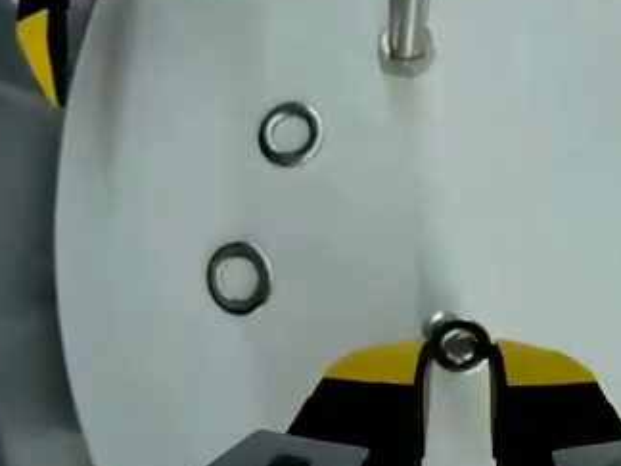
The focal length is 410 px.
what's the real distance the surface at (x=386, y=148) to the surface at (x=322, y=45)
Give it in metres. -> 0.076
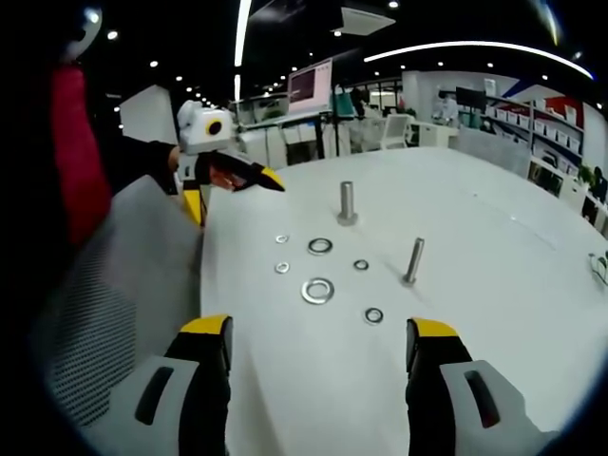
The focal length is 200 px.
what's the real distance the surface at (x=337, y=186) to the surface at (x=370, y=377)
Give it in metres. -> 0.401
